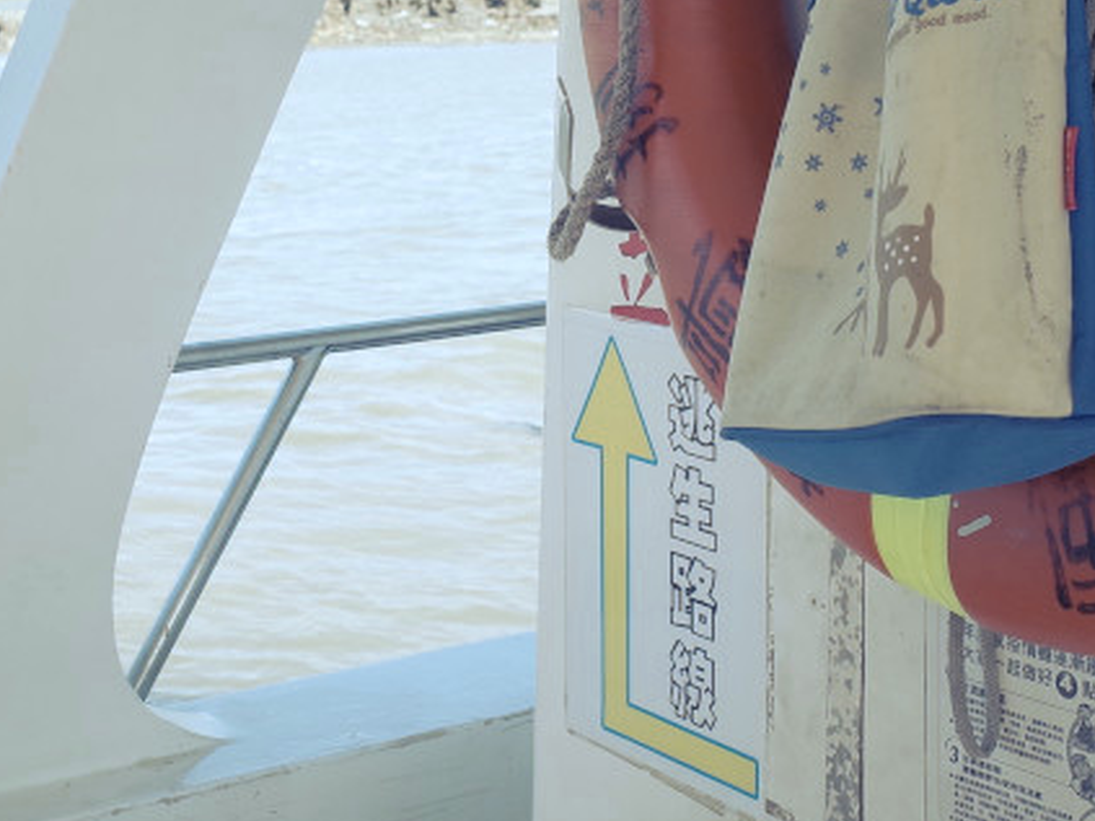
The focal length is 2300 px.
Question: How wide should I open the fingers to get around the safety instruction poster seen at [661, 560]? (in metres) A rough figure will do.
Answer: 0.1 meters.

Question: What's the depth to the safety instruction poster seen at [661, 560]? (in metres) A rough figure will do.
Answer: 1.3 meters.

